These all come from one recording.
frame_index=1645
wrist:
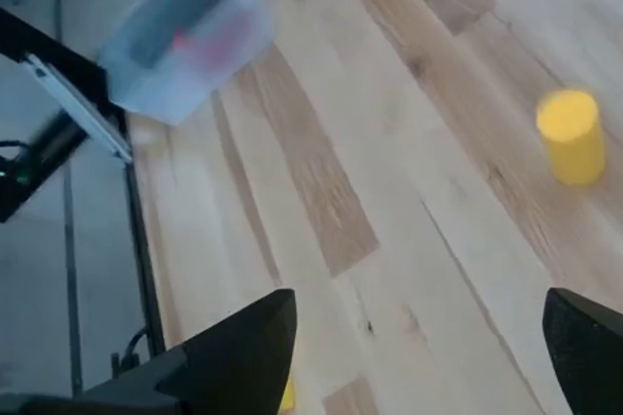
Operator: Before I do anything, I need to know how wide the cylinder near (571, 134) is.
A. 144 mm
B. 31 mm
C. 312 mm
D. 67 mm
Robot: B
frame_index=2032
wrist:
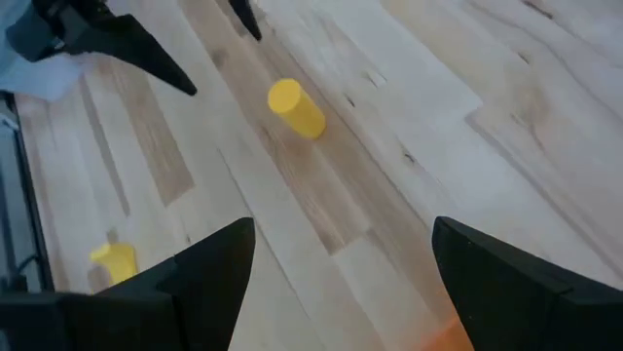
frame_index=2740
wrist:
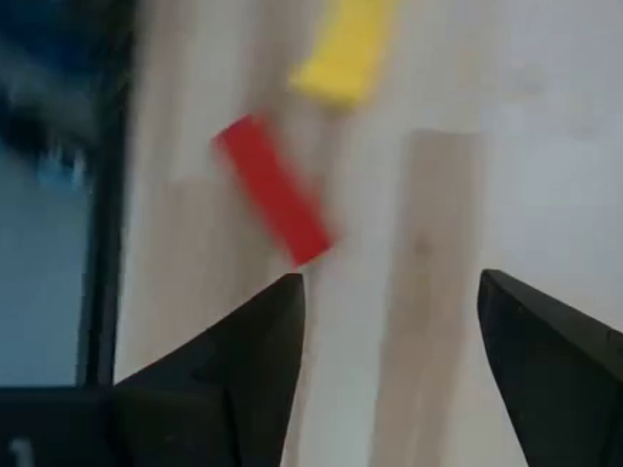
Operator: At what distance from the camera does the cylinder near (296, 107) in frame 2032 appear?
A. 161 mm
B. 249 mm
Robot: B
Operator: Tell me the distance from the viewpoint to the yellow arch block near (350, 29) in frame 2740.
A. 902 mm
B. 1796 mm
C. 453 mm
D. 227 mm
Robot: D
